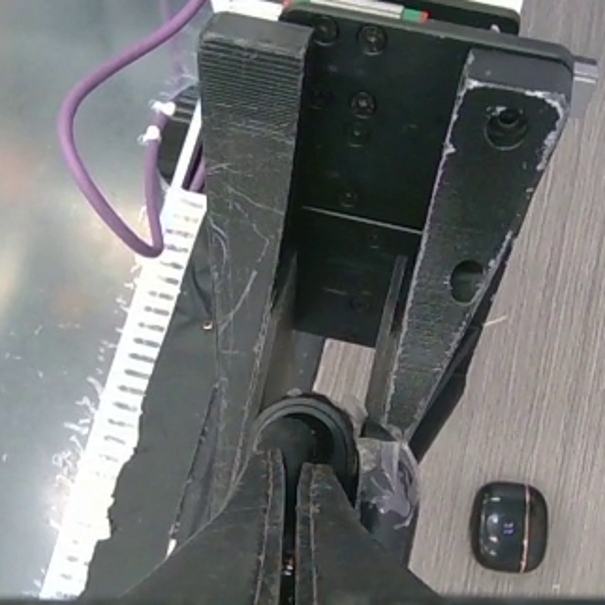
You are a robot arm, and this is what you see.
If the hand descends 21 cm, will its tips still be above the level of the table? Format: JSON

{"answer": true}

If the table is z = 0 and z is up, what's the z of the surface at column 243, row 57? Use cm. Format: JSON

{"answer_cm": 33.4}

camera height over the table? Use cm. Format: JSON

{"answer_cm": 46.0}

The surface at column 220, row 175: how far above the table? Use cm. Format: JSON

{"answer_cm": 31.5}

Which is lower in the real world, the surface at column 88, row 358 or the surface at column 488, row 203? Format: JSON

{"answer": "surface at column 88, row 358"}

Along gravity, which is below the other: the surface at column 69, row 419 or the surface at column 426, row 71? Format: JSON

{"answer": "surface at column 69, row 419"}

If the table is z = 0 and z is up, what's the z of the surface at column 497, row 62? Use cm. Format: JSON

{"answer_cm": 33.5}

